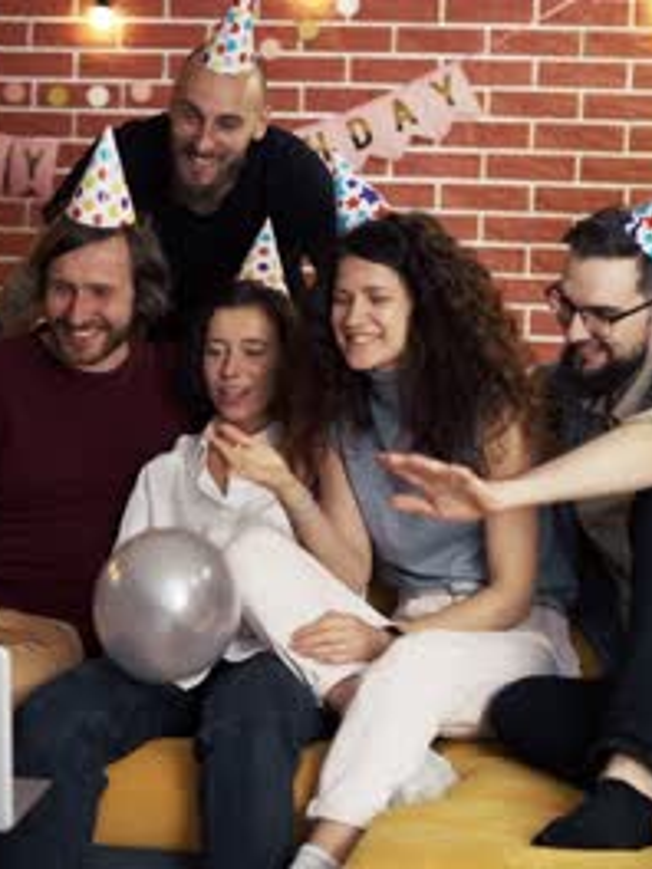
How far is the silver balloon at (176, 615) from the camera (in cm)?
291.8
